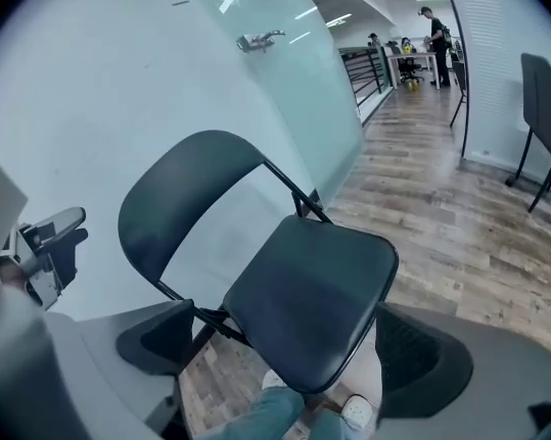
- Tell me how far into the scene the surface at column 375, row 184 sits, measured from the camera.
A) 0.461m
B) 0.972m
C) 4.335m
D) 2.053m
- B)
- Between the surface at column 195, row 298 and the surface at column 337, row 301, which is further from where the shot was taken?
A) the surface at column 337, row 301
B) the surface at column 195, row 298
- B)
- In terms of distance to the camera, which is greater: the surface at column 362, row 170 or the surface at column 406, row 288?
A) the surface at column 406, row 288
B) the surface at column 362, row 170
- B)
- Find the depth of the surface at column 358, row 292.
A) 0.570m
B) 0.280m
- B)
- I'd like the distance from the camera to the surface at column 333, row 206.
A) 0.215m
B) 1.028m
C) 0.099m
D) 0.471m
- B)
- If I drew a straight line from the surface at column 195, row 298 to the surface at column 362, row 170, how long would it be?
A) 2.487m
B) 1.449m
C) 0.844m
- B)
